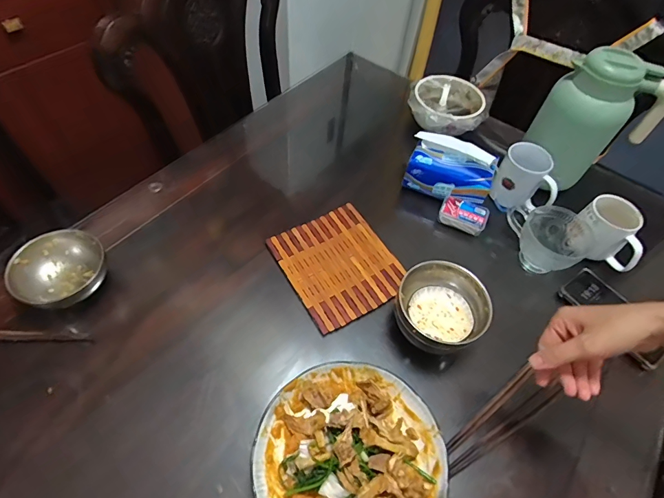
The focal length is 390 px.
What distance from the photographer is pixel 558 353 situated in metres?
0.418

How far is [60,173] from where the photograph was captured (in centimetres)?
121.3

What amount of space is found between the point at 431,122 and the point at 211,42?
561 millimetres

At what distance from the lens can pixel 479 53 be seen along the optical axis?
1177 mm

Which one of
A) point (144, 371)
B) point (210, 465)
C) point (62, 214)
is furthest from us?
point (62, 214)

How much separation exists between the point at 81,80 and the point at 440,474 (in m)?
1.349

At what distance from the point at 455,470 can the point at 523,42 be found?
1.051 m

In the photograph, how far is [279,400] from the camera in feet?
1.598

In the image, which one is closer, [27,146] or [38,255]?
[38,255]

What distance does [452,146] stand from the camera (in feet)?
2.382

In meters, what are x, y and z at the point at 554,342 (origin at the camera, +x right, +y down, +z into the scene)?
(0.253, 0.106, 0.442)

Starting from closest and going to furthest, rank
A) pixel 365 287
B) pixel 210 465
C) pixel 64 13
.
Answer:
1. pixel 210 465
2. pixel 365 287
3. pixel 64 13

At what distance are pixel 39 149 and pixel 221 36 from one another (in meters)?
0.665

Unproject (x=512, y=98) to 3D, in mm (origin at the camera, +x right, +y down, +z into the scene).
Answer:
(533, -447, 1149)

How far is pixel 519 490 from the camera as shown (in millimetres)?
501

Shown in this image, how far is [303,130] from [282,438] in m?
1.508

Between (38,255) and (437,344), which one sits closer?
(437,344)

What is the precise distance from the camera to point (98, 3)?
109.8 centimetres

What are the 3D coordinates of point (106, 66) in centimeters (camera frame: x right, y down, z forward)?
(-44.0, -35.6, 75.6)

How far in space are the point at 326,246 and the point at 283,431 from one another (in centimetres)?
31.0

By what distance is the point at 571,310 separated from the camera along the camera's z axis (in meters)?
0.434

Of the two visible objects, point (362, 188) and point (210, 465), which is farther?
point (362, 188)

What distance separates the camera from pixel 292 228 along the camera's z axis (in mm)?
698
